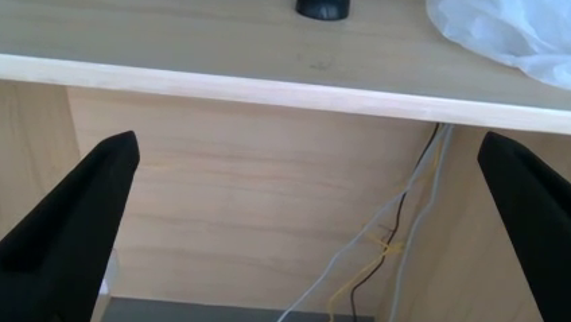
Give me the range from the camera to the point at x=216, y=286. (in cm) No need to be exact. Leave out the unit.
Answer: 116
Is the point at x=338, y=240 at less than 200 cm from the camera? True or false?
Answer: True.
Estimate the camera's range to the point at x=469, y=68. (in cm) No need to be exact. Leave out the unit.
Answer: 36
